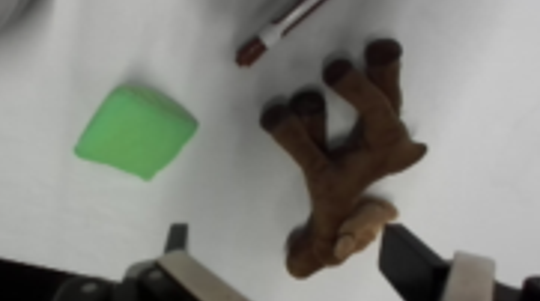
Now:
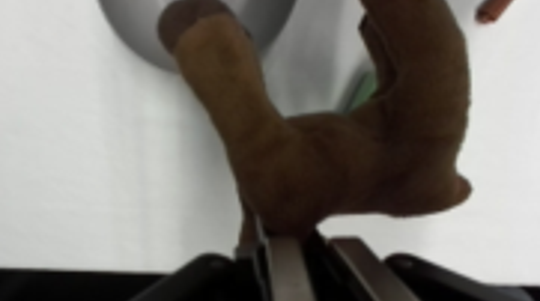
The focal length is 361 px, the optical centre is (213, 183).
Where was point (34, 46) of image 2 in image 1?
out of view
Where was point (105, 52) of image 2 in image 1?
out of view
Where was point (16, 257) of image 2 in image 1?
out of view
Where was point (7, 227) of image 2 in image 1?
out of view
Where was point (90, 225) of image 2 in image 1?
out of view
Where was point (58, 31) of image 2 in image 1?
out of view
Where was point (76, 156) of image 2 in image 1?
out of view
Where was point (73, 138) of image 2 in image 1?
out of view
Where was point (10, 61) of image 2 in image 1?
out of view
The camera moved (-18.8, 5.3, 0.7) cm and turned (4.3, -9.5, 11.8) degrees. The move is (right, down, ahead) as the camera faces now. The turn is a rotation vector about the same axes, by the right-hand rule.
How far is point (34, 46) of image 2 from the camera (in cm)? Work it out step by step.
Same point in image 1: out of view, so can't triangulate
Estimated depth ~ 38.6 cm
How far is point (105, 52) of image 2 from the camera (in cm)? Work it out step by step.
Same point in image 1: out of view, so can't triangulate
Estimated depth ~ 38.1 cm
